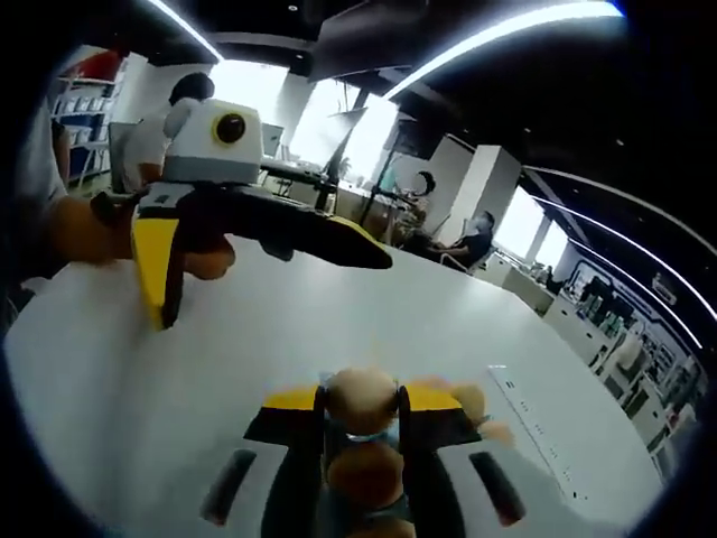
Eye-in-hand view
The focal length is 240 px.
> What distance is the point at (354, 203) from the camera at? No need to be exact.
7ft
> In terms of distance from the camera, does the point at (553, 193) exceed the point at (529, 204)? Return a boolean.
false
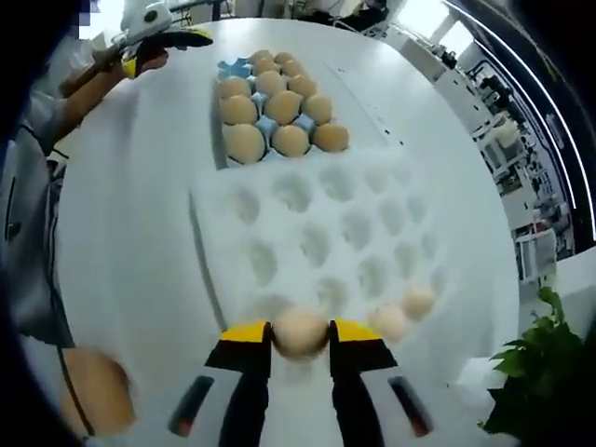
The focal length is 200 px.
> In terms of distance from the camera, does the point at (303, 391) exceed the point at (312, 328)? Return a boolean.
true
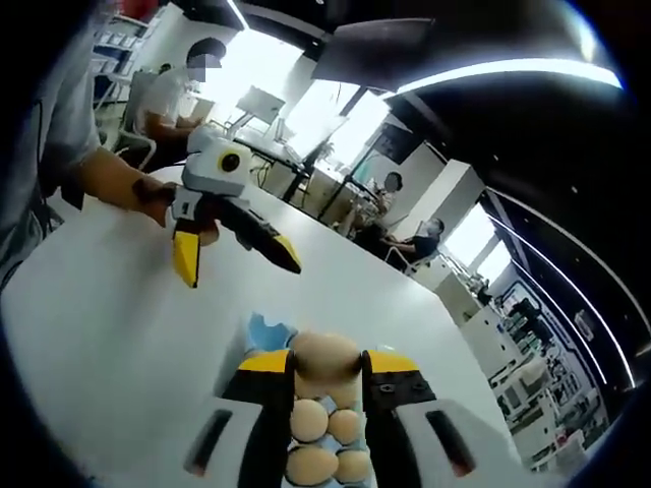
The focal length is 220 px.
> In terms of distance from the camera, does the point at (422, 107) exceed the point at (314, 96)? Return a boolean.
false
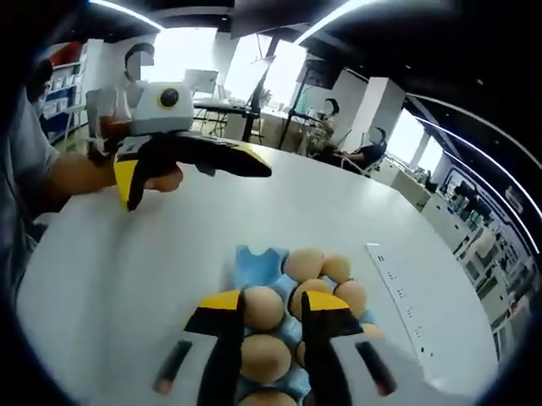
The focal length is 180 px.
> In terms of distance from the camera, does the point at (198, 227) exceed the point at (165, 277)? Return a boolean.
true
